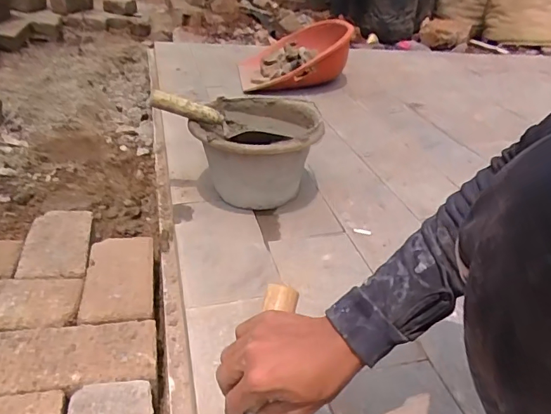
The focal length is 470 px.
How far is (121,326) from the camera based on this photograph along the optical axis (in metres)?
0.642

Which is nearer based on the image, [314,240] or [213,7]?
[314,240]

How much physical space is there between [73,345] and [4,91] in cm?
131.0

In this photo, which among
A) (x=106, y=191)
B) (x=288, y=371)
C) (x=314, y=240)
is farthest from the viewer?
(x=106, y=191)

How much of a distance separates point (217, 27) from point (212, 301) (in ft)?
6.467

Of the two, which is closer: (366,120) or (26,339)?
(26,339)

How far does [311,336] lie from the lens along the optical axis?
394 millimetres

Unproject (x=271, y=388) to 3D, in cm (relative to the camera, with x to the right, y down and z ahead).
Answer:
(-0.4, 14.6, 37.6)

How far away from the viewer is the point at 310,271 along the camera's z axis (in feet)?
2.487

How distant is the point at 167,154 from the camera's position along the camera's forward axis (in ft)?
3.835

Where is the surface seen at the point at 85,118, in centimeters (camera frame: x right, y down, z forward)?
(-59.3, -27.6, 145.4)

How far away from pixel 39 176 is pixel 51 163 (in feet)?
0.293

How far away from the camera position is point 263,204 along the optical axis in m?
0.908

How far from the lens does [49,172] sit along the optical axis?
1.134 m

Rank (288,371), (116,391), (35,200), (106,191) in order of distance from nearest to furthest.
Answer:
1. (288,371)
2. (116,391)
3. (35,200)
4. (106,191)

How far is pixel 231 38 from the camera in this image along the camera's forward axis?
96.29 inches

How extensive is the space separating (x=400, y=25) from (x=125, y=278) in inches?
93.46

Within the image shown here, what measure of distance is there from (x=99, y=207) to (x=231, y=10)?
1.727 metres

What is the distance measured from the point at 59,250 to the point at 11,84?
114.7 cm

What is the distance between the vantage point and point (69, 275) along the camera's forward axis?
72.4 centimetres

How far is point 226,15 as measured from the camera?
7.774 feet

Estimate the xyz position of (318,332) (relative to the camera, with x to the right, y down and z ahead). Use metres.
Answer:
(0.037, 0.106, 0.396)
